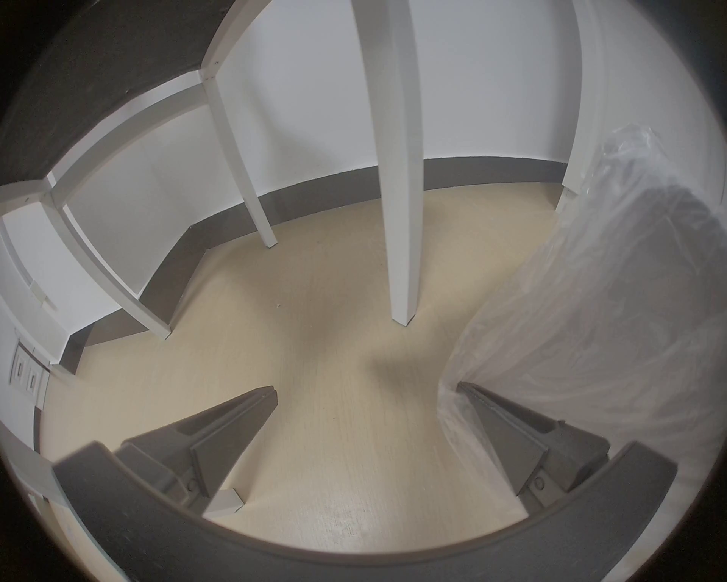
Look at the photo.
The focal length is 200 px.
| nearer of the spot at (419,113) and the spot at (267,215) | the spot at (419,113) |
| farther target (the spot at (464,266), the spot at (361,372)) | the spot at (464,266) |
| z offset the spot at (315,277) from the spot at (306,329) | 0.069 metres |
| the spot at (214,199) depth (from camera) | 0.422 metres |
| the spot at (315,277) → the spot at (306,329) length | 0.107 metres |
